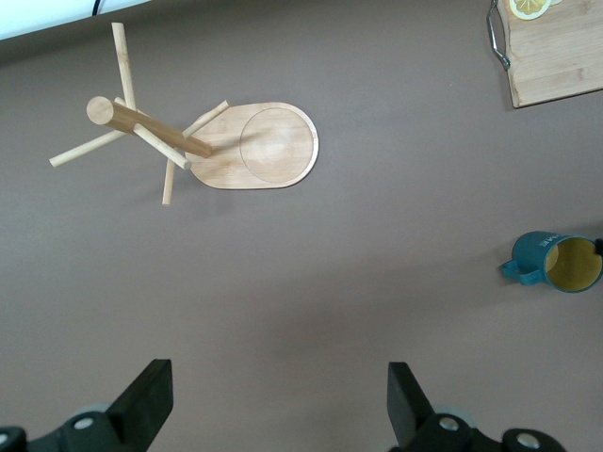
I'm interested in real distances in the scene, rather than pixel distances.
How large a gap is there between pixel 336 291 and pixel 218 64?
0.418 m

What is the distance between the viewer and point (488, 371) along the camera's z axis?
0.609m

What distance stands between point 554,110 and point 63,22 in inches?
31.44

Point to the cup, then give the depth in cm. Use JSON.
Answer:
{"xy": [562, 263], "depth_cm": 55.4}

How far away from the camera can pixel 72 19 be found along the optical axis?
58.9 cm

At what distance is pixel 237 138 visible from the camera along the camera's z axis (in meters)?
0.592

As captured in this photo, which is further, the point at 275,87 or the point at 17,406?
the point at 17,406

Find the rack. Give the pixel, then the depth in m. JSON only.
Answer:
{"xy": [273, 151], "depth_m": 0.590}

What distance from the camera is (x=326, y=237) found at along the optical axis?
1.981ft

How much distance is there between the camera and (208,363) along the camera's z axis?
635 millimetres

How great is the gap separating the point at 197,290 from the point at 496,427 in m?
0.561

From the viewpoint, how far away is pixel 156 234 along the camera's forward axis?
0.619m

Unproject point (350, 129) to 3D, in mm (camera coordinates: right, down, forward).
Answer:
(75, -161, 585)

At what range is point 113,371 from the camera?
0.646 meters

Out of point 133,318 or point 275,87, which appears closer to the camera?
point 275,87

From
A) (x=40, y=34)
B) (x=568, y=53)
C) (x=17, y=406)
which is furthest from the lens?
(x=17, y=406)

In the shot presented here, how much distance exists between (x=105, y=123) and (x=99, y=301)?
42.7cm

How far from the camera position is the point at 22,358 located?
25.69 inches

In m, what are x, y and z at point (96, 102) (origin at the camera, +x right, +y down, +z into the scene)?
(-0.181, -0.111, 0.315)
